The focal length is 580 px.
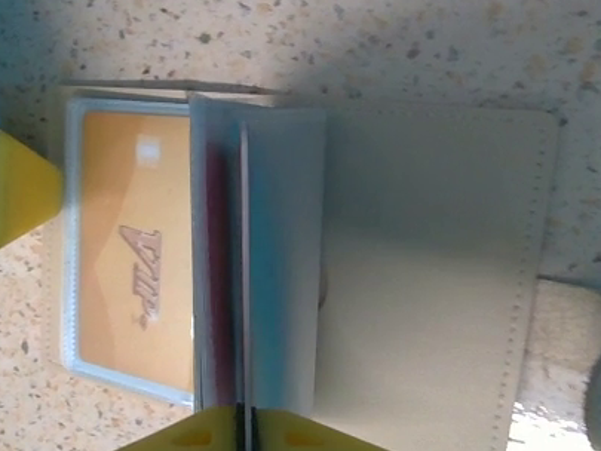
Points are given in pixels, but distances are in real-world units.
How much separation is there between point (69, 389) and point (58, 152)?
0.294 ft

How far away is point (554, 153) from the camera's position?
148 mm

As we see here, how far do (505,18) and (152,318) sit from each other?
139 millimetres

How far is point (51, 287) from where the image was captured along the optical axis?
209mm

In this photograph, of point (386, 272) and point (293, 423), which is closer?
point (293, 423)

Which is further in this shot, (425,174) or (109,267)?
(109,267)

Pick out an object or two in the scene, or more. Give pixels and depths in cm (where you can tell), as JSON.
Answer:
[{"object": "holder", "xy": [134, 247], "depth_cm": 19.4}, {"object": "red credit card", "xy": [221, 261]}]

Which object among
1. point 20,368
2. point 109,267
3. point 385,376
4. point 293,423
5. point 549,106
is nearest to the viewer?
point 293,423

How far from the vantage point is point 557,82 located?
0.479ft

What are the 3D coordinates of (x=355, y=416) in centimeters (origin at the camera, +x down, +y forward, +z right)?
(5.6, 17.4, 1.6)

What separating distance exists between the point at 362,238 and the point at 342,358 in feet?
0.120

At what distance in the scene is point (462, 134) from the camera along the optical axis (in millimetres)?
154

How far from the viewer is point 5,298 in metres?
0.218

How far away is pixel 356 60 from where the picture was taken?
16.1cm

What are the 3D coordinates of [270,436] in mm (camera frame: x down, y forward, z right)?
(29, 79, -4)

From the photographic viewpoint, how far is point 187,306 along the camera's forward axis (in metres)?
0.189

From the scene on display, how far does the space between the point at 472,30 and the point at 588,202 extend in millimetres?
51

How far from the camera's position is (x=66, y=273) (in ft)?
0.675
